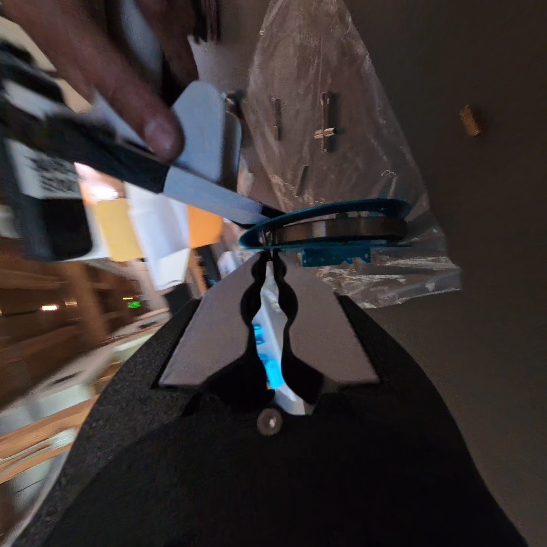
Prompt: Of the desk seen at x=488, y=355 and the grey metal disc seen at x=343, y=229, which lies nearer to the camera?
(A) the grey metal disc
(B) the desk
Response: A

Prompt: Which one is closer to the lens, the brass standoff seen at x=470, y=120 or pixel x=375, y=303, in this image?
(A) pixel x=375, y=303
(B) the brass standoff seen at x=470, y=120
Response: B

Prompt: Distance of pixel x=480, y=236 from the lens?
(A) 7.5 cm
(B) 24.9 cm
(C) 45.4 cm
(D) 13.7 cm
Response: D

Prompt: Ranking pixel x=30, y=427 and pixel x=467, y=38 by distance from the camera, which comes out farther?
(A) pixel x=467, y=38
(B) pixel x=30, y=427
Response: B

